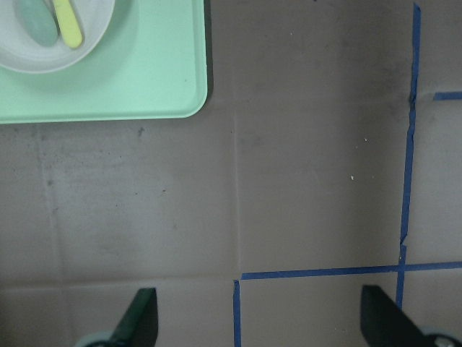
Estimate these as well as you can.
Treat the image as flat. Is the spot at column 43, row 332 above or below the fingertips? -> In the image, the spot at column 43, row 332 is below the fingertips.
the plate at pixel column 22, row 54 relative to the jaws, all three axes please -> Roughly 26.9 centimetres to the left, 17.7 centimetres up and 26.0 centimetres forward.
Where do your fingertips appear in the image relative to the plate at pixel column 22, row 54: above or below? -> In the image, the fingertips are below the plate at pixel column 22, row 54.
